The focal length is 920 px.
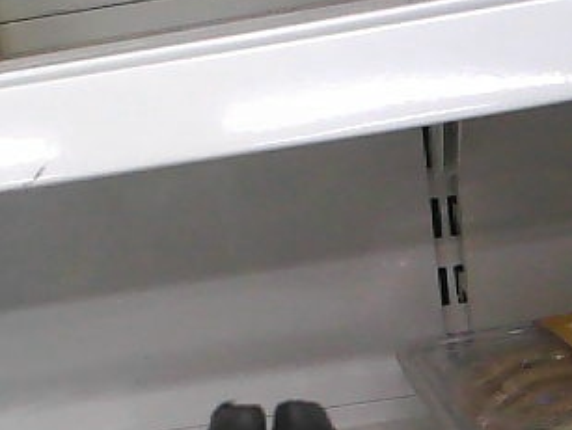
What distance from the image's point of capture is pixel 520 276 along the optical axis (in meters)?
0.62

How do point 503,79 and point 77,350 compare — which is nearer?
point 503,79

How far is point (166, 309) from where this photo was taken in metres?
0.63

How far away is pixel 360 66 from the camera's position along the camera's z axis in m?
0.24

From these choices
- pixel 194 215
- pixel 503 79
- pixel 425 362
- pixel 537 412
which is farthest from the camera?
pixel 194 215

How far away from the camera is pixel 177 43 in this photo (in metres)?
0.25

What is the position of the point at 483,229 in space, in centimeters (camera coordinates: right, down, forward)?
(13.2, 1.0, 61.7)

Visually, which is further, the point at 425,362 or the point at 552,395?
the point at 425,362

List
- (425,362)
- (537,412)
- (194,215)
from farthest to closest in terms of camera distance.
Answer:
(194,215)
(425,362)
(537,412)

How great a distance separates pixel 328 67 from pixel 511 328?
349mm

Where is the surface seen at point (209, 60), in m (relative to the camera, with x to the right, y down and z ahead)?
(-0.020, -0.041, 0.245)

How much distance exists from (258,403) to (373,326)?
0.323 feet

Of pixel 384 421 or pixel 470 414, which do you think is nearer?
pixel 470 414

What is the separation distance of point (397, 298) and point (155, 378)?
178 mm

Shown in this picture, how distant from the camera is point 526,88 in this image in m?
0.24

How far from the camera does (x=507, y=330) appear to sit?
0.55m

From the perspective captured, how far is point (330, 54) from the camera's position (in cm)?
24.4

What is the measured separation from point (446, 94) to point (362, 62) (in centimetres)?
2.3

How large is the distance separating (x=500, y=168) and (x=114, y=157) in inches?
15.96

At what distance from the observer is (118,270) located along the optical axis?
62.3 centimetres

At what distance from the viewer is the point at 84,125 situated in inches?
9.71

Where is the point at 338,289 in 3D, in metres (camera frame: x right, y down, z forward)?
(0.037, 0.051, 0.628)
